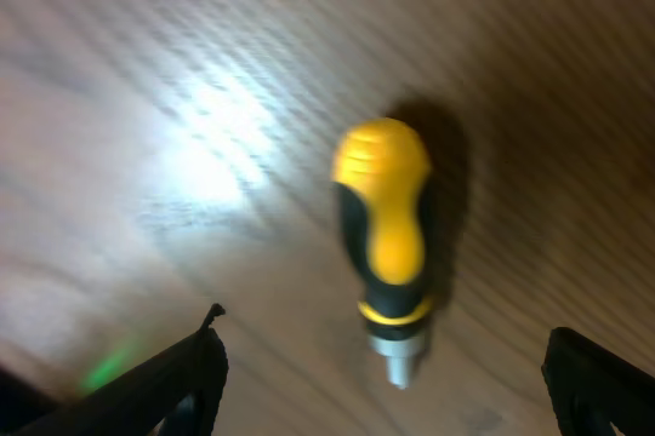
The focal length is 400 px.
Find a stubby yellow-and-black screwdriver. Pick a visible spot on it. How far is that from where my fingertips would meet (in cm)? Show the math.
Where the fingertips would meet: pixel (381, 360), depth ≈ 9.5 cm
Stubby yellow-and-black screwdriver: pixel (381, 171), depth ≈ 10.7 cm
Ahead = object depth - fingertip depth = 10.7 - 9.5 = 1.2 cm
Right of the fingertips ≈ 0.0 cm
Down from the fingertips ≈ -4.7 cm
Straight-line distance = sqrt(ahead^2 + right^2 + down^2) = sqrt(1.2^2 + 0.0^2 + (-4.7)^2) = 4.9 cm
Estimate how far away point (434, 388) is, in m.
0.181
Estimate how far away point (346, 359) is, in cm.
18.0
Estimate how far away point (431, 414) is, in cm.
19.0
